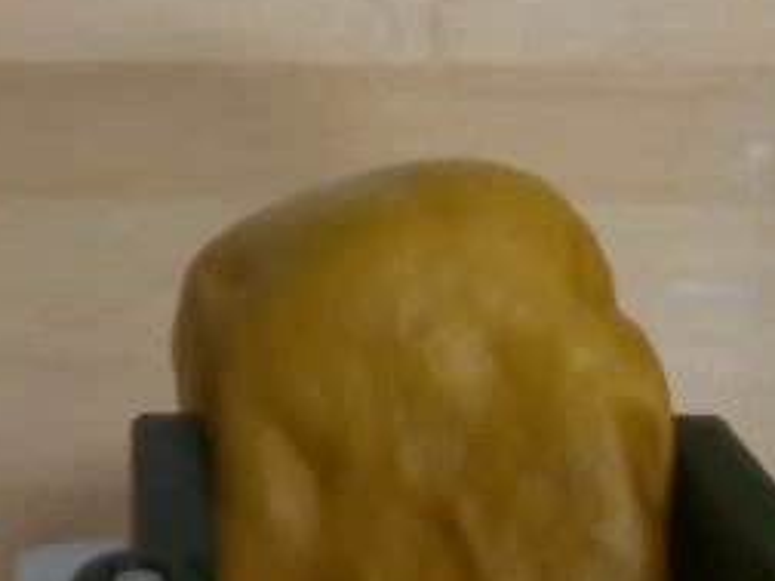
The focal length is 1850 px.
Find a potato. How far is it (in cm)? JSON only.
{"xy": [429, 453], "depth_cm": 16.4}
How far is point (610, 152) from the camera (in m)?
0.297
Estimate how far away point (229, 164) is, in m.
0.301
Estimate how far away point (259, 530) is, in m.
0.164
